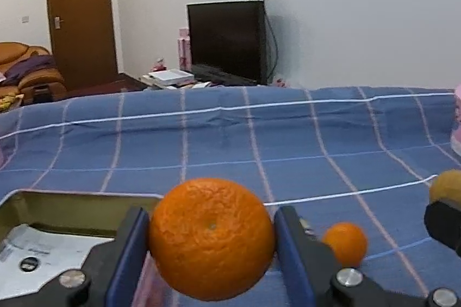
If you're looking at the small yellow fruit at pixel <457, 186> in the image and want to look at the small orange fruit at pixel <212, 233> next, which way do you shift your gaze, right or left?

left

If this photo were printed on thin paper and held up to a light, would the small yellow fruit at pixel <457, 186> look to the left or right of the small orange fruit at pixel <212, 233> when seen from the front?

right

